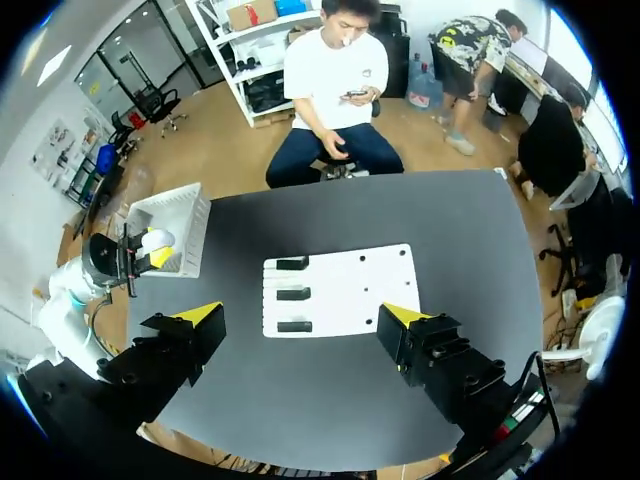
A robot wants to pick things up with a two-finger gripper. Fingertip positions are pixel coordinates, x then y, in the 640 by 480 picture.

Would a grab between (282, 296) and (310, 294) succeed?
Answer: No

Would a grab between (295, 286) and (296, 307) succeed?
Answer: Yes

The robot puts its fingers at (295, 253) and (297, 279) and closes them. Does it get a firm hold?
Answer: Yes

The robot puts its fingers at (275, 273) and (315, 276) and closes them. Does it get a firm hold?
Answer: No

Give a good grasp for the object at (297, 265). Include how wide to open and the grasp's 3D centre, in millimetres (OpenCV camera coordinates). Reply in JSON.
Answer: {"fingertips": [[294, 256], [295, 276]], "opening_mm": 41, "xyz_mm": [-26, 65, 410]}

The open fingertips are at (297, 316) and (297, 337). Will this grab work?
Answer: Yes

